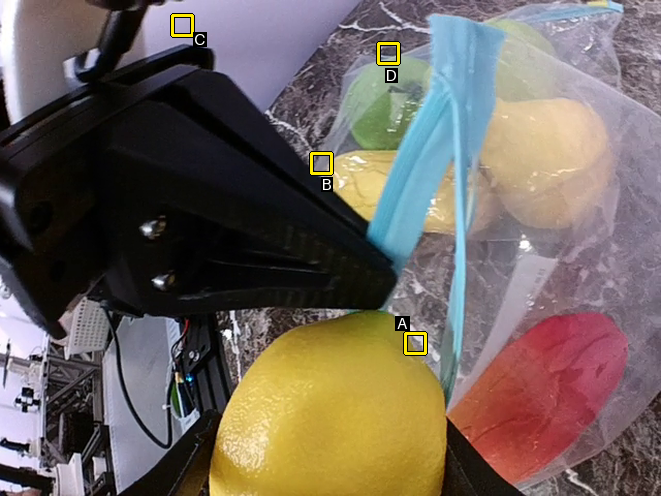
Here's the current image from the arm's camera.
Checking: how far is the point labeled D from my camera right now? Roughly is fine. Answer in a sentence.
The camera depth at the point labeled D is 33 cm.
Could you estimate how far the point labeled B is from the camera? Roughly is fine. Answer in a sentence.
From the viewpoint of this photo, the point labeled B is 35 cm away.
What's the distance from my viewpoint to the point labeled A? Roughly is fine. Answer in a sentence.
The distance from the camera to the point labeled A comes out to 22 cm.
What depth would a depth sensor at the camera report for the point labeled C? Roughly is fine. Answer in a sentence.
As far as I can tell, the point labeled C is 39 cm from the camera.
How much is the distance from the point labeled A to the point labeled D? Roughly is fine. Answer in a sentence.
Measured point to point, the point labeled A and the point labeled D are 29 cm apart.
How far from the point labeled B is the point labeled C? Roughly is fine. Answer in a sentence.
A straight line from the point labeled C to the point labeled B would be 29 cm long.
